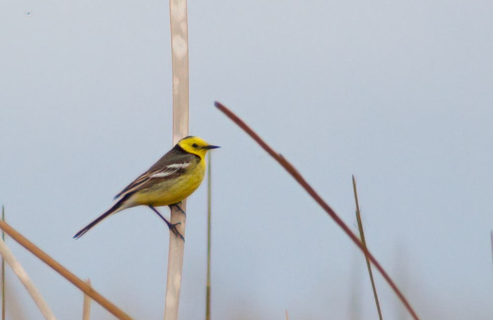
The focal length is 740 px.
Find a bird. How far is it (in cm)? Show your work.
Position in the image: (164, 182)
Edges: (74, 238), (216, 145)
Apparent size = sqrt((216 - 74)^2 + (238 - 145)^2) = 170 px
True size ≈ 16.0 cm
Distance from the camera = focal length * true size / apparent size = 740 * 16.0 / 170 = 69.6 cm
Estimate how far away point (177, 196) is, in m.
0.686
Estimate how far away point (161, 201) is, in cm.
68.5
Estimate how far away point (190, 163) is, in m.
0.715
